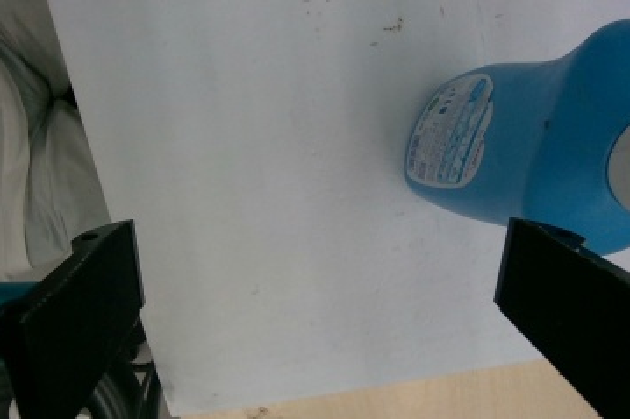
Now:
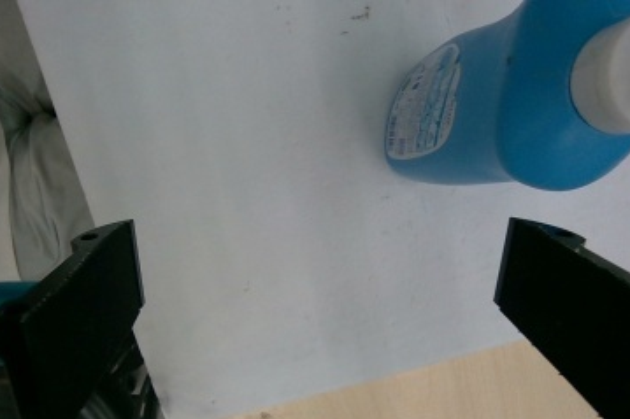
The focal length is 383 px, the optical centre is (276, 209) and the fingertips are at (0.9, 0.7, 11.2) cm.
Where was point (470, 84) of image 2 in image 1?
[501, 131]
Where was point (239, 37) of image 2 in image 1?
[266, 40]
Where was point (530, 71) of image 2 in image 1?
[568, 141]
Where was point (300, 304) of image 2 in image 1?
[306, 310]
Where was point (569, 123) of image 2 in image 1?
[601, 201]
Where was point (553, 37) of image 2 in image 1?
[597, 112]
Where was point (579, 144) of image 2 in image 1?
[607, 219]
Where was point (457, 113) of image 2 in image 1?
[484, 156]
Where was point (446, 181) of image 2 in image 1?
[466, 214]
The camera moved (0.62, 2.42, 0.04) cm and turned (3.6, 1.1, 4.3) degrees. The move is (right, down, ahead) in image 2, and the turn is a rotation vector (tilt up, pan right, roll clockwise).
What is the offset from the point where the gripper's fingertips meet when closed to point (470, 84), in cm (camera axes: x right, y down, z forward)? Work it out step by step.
Same point in image 1: (501, 131)
Lens distortion: small
With the camera's turn undone = (501, 131) rotated by (-3.6, -1.1, -4.3) degrees = (483, 141)
Parallax in y = 141 - 84 = 57 px
Pixels from centre = 141 - 209 = -68 px
Depth = (focal length · move down - pixels from centre · move ahead) / parallax = (383 · 2.42 - (-68) · 0.04) / 57 = (926.86 - (-2.72)) / 57 = 929.58 / 57 = 16.3 cm
Right of the camera = (x - centre x) · depth / focal length = (470 - 276) · 16.3 / 383 = 8.3 cm
Down from the camera = (y - centre y) · depth / focal length = (84 - 209) · 16.3 / 383 = -5.3 cm
From the fingertips = (right, down, depth) - fingertips = (8.3, -5.3, 16.3) - (0.9, 0.7, 11.2) = (7.4, -6.0, 5.1) cm
Between the fingers? no
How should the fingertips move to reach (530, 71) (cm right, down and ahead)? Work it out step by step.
Same point in image 1: (568, 141)
Lens distortion: small
With the camera's turn undone = (568, 141) rotated by (-3.6, -1.1, -4.3) degrees = (549, 146)
Parallax in y = 146 - 71 = 75 px
Pixels from centre = 146 - 209 = -63 px
Depth = (focal length · move down - pixels from centre · move ahead) / parallax = (383 · 2.42 - (-63) · 0.04) / 75 = (926.86 - (-2.52)) / 75 = 929.38 / 75 = 12.4 cm
Right of the camera ≈ 8.3 cm
Down from the camera ≈ -4.6 cm
From the fingertips = (right, down, depth) - fingertips = (8.3, -4.6, 12.4) - (0.9, 0.7, 11.2) = (7.4, -5.3, 1.2) cm
Between the fingers? no
